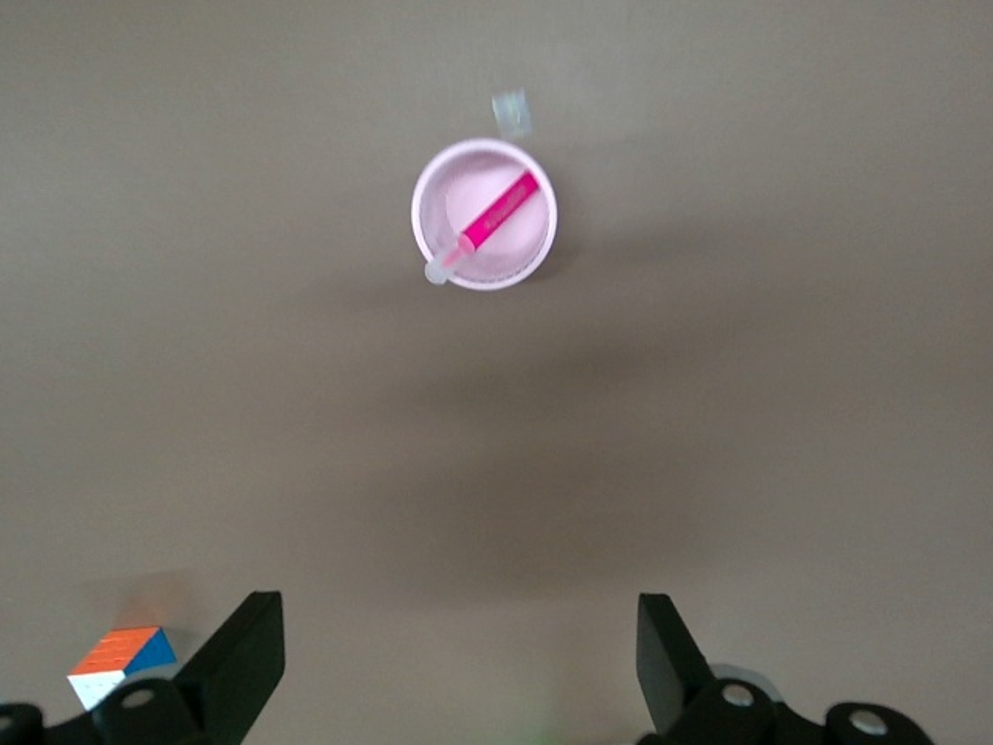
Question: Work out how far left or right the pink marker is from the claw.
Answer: About 2.7 centimeters to the left.

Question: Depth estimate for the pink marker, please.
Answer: Looks like 36.6 centimeters.

